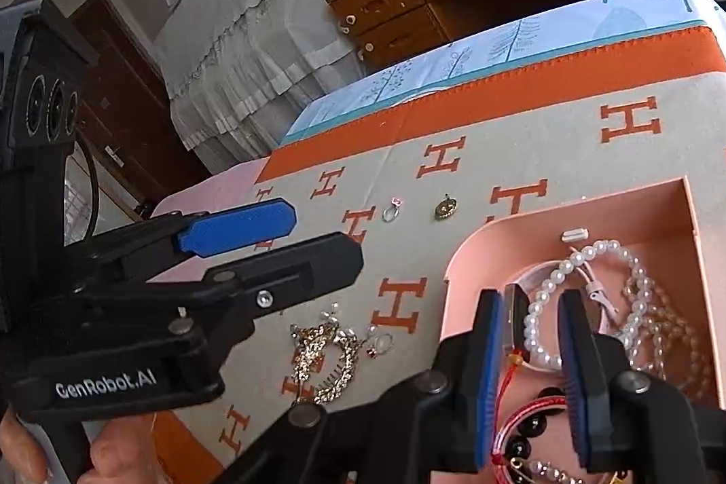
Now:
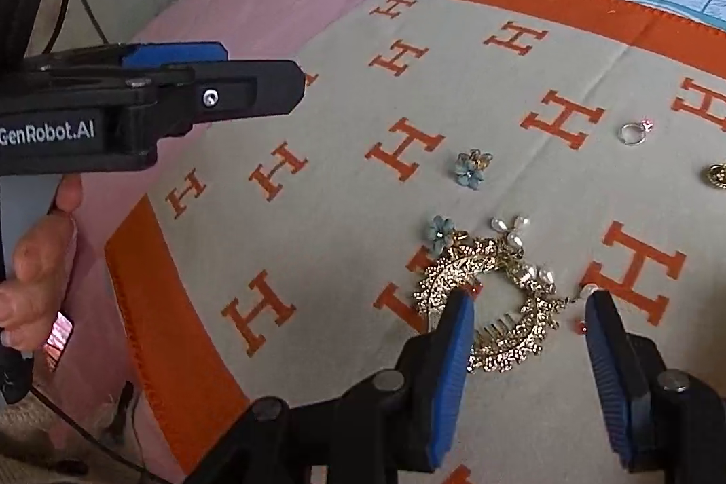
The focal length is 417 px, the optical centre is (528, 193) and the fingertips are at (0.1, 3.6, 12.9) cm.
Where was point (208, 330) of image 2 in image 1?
[215, 455]
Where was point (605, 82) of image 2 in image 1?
[377, 184]
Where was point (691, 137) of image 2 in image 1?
[429, 191]
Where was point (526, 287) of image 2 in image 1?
[341, 344]
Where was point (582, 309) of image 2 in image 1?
[371, 343]
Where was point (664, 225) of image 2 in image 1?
[412, 264]
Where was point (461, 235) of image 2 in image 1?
[306, 330]
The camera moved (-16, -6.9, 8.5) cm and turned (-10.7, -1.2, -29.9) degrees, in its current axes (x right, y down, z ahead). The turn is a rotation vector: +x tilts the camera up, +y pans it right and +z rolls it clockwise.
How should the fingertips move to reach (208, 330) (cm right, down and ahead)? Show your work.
In image 1: (215, 455)
Lens distortion: large, but it mostly cancels out here
Corrected for the turn = (215, 455) rotated by (10.7, 1.2, 29.9) degrees = (182, 189)
Disparity in y = 189 - 330 = -141 px
Pixels from centre = 189 - 193 = -4 px
Depth = (focal length * move down - pixels from centre * move ahead) / disparity = (417 * (-6.9) - (-4) * 8.5) / (-141) = (-2877.3 - (-34)) / (-141) = -2843.3 / (-141) = 20.2 cm
Right of the camera ~ -21.0 cm
Down from the camera ~ 9.0 cm
From the fingertips = (right, down, depth) - fingertips = (-21.0, 9.0, 20.2) - (0.1, 3.6, 12.9) = (-21.1, 5.4, 7.3) cm
Between the fingers? no
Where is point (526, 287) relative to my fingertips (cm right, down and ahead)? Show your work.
In image 1: (341, 344)
Lens distortion: too large to triangulate
Estimated depth ~ 20.6 cm
Right of the camera = (x - centre x) * depth / focal length = (526 - 528) * 20.6 / 417 = -0.1 cm
Down from the camera = (y - centre y) * depth / focal length = (287 - 193) * 20.6 / 417 = 4.6 cm
From the fingertips = (right, down, depth) - fingertips = (-0.1, 4.6, 20.6) - (0.1, 3.6, 12.9) = (-0.2, 1.0, 7.7) cm
Between the fingers? no
